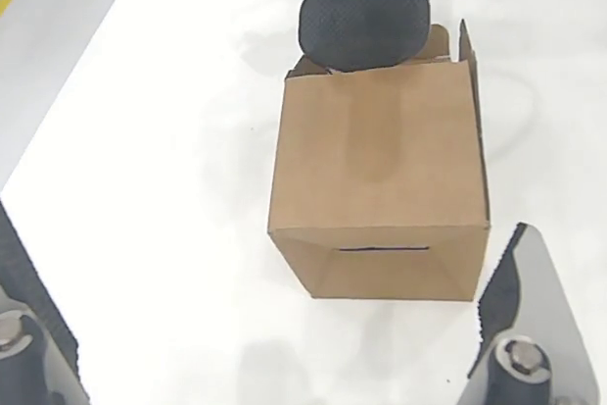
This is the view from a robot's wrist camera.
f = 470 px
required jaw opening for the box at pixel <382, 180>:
8.0 cm
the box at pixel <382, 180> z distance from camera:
17.8 cm
